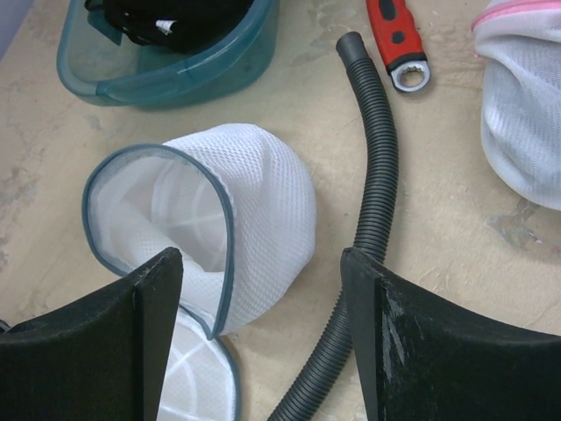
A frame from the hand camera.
- Estimate the left/right move needed to align the gripper with the bag @ column 555, row 42.
- right: 16 cm
- Still short of the bag @ column 555, row 42 after the jaws advance 5 cm straight ahead?
- yes
